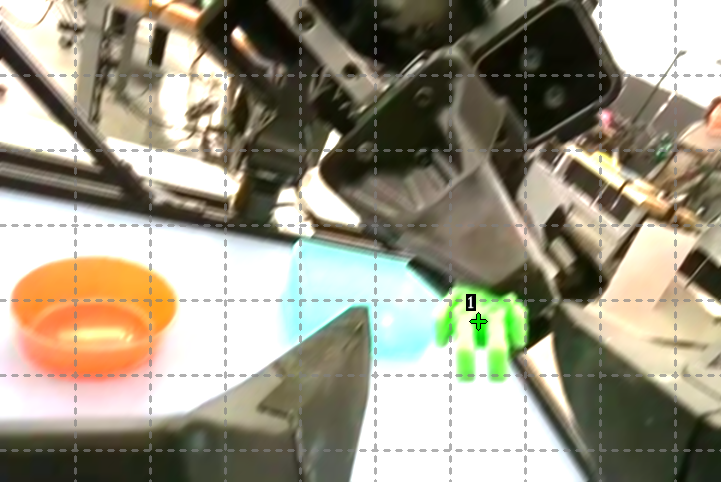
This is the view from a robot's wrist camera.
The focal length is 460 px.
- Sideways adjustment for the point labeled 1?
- 0.5 cm right
